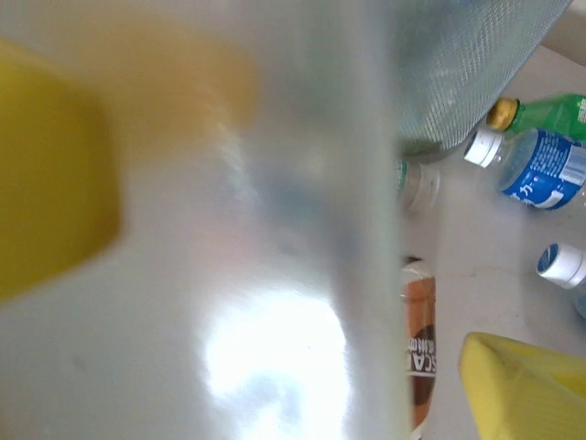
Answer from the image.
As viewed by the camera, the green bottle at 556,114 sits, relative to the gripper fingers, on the right.
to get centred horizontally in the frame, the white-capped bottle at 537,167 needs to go left.
